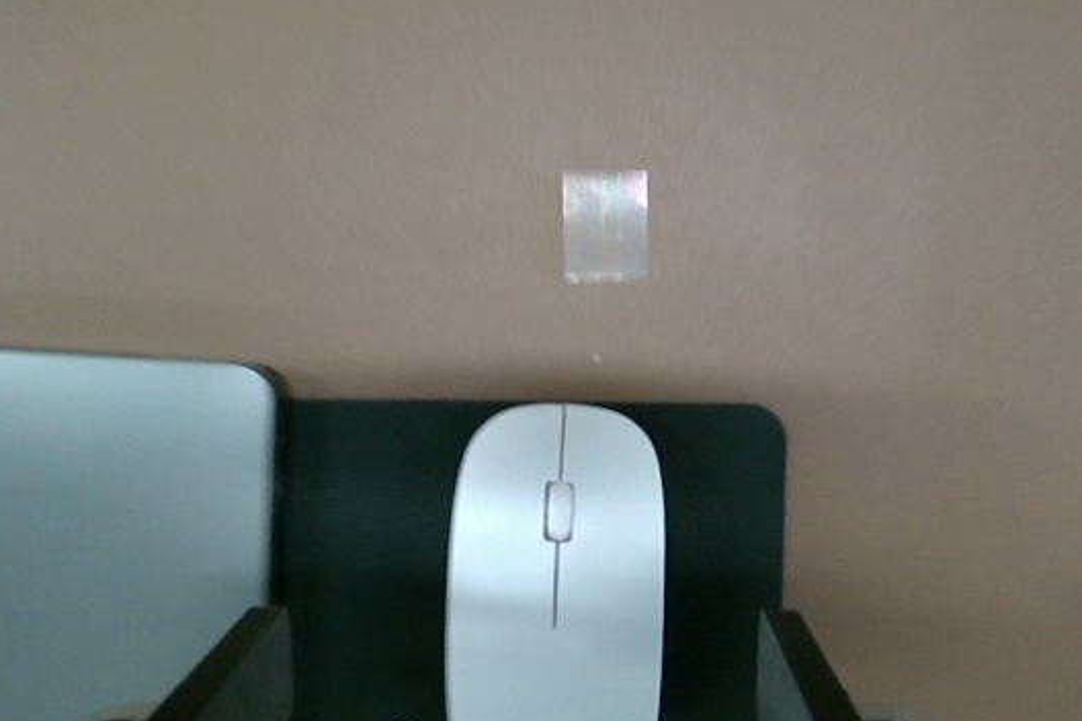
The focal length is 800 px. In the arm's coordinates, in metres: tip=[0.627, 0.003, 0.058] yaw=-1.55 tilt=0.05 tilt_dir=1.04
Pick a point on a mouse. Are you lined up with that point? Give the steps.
Mouse: at (558, 504)
Spot straight below the gripper: (543, 559)
Offset right in the image ≈ 0.003 m
Offset up in the image ≈ 0.014 m
Image right, in the arm's axes = (cos(yaw), sin(yaw)) = (cos(-1.55), sin(-1.55)) = (0.021, -1.000)
Image up, in the arm's axes = (-sin(yaw), cos(yaw)) = (1.000, 0.021)
Move = offset right · image right + offset up · image up = 0.003 · (0.021, -1.000) + 0.014 · (1.000, 0.021) = (0.014, -0.003) m
Target = tip + move = (0.627, 0.003) + (0.014, -0.003) = (0.641, 0.000) m
Length of the move = √(0.014² + (-0.003)²) = 0.014 m
Lined up (within 0.02 m)? 0.014 < 0.02, so yes
